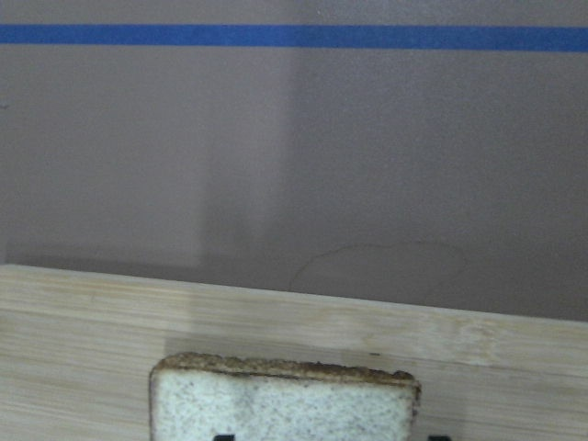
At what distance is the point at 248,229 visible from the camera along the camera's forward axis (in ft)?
0.667

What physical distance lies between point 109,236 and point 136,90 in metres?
0.075

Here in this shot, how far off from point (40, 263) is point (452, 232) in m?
0.207

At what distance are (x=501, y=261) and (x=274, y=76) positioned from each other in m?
0.132

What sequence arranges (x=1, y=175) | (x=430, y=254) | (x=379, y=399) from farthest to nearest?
(x=1, y=175)
(x=430, y=254)
(x=379, y=399)

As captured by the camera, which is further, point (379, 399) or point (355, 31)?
point (355, 31)

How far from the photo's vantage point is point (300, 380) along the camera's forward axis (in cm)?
16.9

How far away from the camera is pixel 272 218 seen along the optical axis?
201mm

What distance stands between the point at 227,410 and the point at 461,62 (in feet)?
0.585

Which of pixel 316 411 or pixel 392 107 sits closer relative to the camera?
pixel 316 411

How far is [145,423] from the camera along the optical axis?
19.5 centimetres

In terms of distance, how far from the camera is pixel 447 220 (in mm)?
187

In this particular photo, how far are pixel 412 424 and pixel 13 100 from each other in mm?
250

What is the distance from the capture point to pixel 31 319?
20.5 centimetres

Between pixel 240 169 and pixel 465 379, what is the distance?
13.4cm

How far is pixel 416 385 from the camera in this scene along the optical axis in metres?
0.164

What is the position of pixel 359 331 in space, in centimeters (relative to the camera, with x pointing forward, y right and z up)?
(17.8, 2.7, -4.7)

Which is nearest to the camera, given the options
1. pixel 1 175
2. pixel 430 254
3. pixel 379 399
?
pixel 379 399

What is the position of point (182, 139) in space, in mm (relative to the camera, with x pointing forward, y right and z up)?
(208, -55, 39)

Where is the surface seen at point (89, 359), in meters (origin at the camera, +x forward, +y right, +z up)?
(0.200, -0.097, -0.066)

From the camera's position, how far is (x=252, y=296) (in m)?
0.187

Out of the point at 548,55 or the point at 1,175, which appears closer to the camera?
the point at 548,55

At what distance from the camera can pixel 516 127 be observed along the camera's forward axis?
182mm
